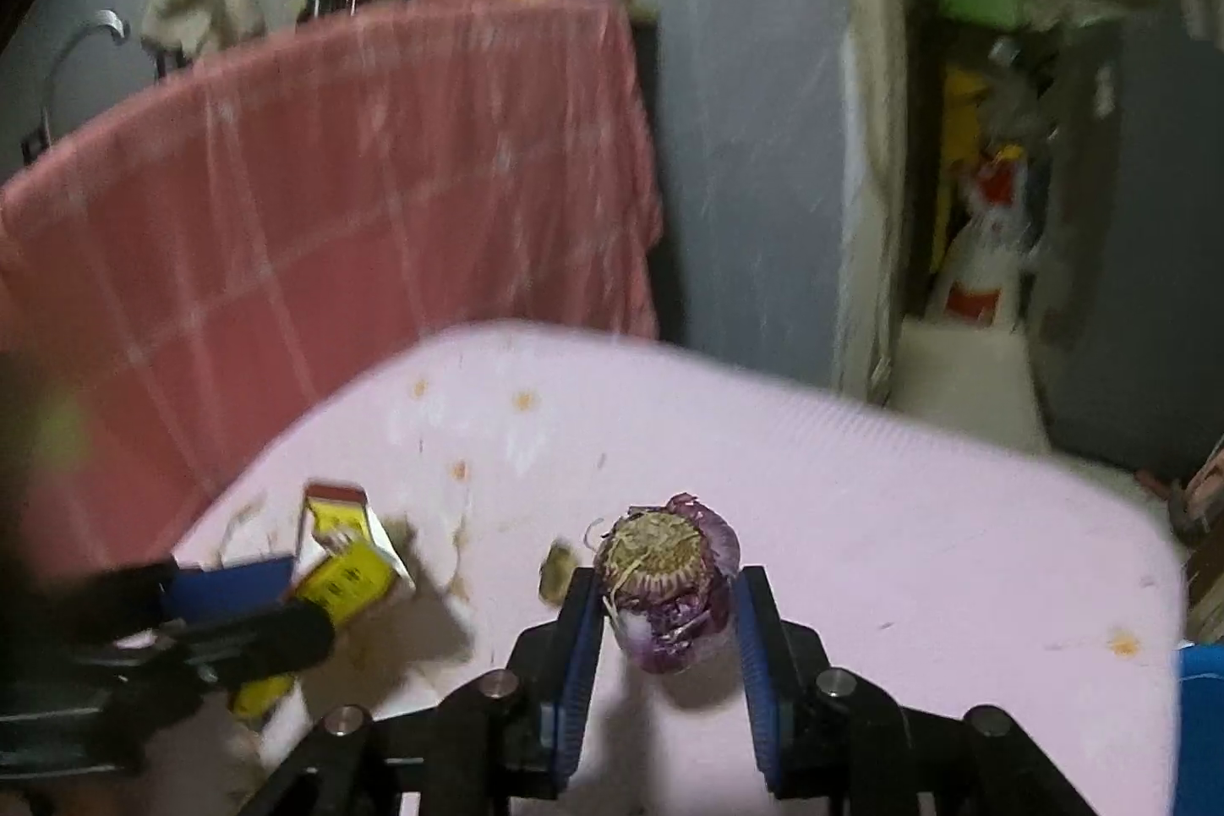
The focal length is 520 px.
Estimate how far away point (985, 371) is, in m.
1.067
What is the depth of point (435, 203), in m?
0.318
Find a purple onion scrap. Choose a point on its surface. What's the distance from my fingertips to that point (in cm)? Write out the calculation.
Where the fingertips would meet: at (667, 598), depth ≈ 12.9 cm
Purple onion scrap: at (665, 566), depth ≈ 10.8 cm
Forward = object depth - fingertip depth = 10.8 - 12.9 = -2.1 cm
Right of the fingertips ≈ -0.1 cm
Down from the fingertips ≈ -1.3 cm
Straight-line distance = √(forward² + right² + down²) = √((-2.1)² + (-0.1)² + (-1.3)²) = 2.5 cm
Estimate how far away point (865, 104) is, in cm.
40.2
